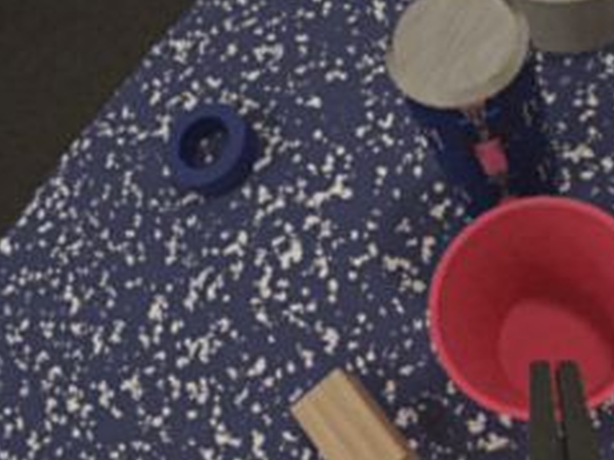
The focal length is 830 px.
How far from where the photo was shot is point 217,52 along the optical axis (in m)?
0.50

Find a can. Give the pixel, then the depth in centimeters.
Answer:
[476, 93], 27.7 centimeters

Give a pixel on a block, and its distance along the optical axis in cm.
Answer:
(353, 435), 36.1 cm

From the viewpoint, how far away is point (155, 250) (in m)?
0.47

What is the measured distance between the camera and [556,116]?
40.4 centimetres

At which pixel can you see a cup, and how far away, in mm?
(543, 301), 371 mm

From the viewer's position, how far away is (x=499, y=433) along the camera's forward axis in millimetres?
363
